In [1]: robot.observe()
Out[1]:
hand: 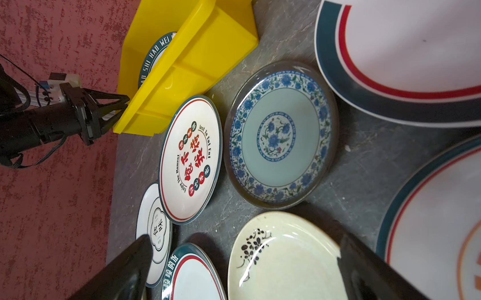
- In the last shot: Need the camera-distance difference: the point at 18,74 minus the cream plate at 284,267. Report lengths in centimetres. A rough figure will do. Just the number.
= 42
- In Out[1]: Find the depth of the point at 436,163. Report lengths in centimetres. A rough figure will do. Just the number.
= 11
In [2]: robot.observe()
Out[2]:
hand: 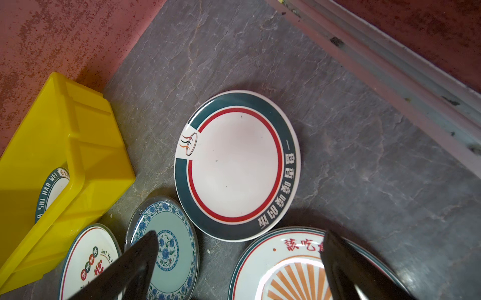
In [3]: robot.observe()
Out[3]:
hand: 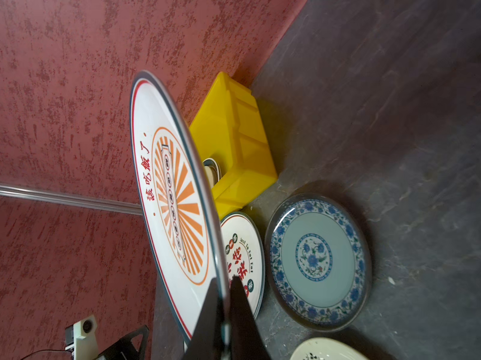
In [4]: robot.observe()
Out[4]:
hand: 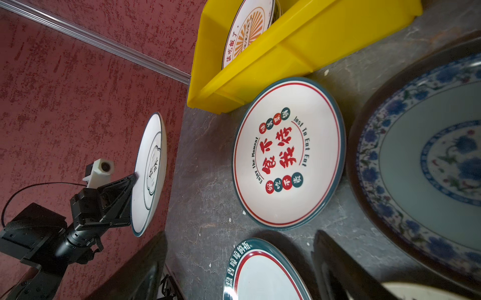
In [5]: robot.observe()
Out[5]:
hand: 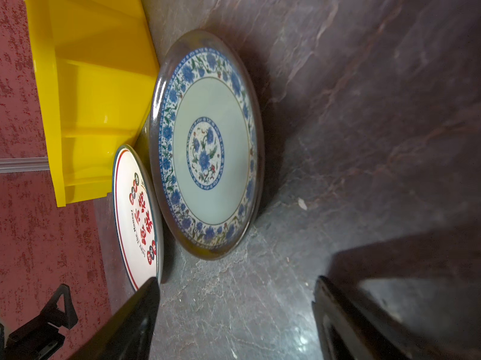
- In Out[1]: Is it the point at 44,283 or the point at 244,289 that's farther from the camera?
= point at 44,283
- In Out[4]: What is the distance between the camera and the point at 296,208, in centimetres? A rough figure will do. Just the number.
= 21
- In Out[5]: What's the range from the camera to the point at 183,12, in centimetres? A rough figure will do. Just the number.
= 17
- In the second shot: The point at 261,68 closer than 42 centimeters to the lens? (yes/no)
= Yes.
